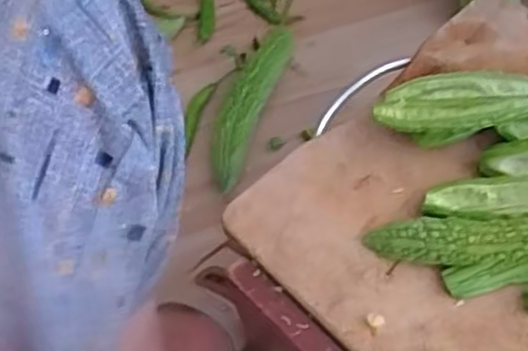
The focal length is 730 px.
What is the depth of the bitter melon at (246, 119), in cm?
82.4
